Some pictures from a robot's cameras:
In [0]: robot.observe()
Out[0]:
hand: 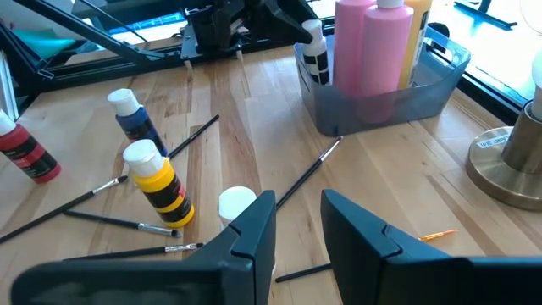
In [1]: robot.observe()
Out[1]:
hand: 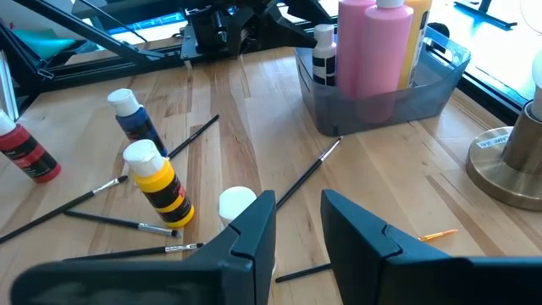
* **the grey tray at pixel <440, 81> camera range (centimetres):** 32
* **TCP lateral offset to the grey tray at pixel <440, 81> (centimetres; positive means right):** +18
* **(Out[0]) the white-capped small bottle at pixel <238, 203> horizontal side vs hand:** left
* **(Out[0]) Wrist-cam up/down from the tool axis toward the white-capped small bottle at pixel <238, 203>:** down
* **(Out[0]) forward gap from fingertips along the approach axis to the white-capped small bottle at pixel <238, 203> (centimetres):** 6
